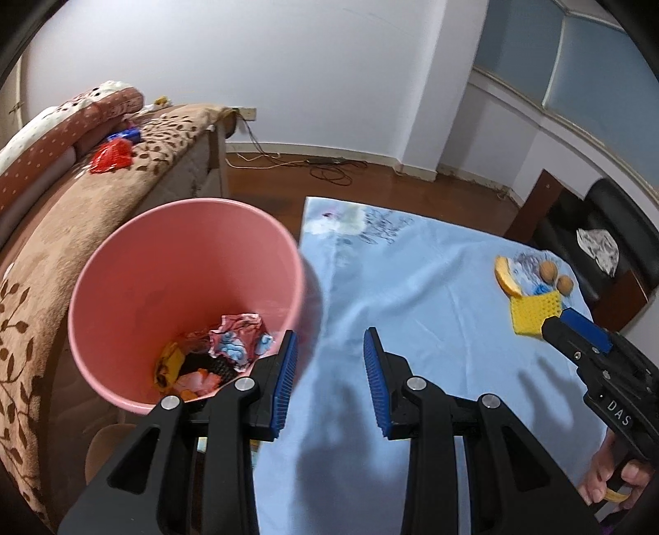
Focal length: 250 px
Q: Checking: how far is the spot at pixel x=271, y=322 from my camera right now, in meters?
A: Its depth is about 0.354 meters.
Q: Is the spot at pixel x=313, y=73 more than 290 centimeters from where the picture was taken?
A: No.
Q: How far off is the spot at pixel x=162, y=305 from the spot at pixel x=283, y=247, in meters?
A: About 0.207 meters, straight-line.
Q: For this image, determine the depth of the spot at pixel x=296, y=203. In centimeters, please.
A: The camera is 121.4 centimeters from the spot at pixel x=296, y=203.
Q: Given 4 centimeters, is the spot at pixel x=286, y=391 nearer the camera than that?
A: No.
